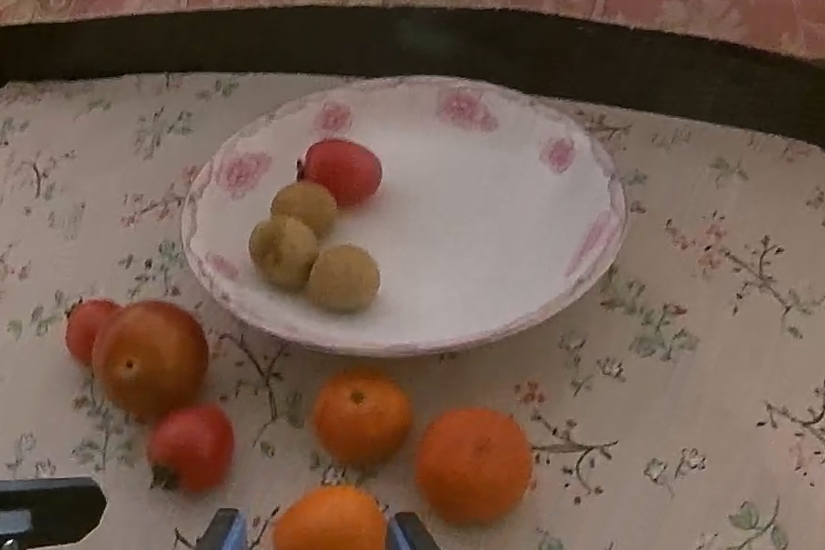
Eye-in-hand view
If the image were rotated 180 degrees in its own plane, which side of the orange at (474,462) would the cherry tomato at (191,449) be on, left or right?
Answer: Right
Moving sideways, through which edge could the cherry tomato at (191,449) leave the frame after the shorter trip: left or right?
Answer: Left
